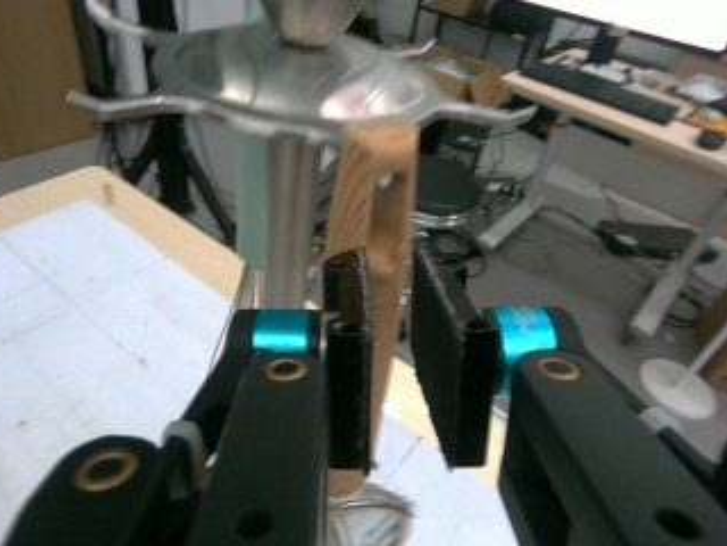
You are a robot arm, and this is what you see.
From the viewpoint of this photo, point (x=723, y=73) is 1.9 meters away.
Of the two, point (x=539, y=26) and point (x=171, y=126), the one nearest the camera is point (x=171, y=126).
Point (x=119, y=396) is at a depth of 0.5 meters.
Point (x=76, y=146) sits 2.0 meters from the camera.
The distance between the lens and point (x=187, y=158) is 1.6 meters.
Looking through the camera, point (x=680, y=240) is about 2.1 meters away.
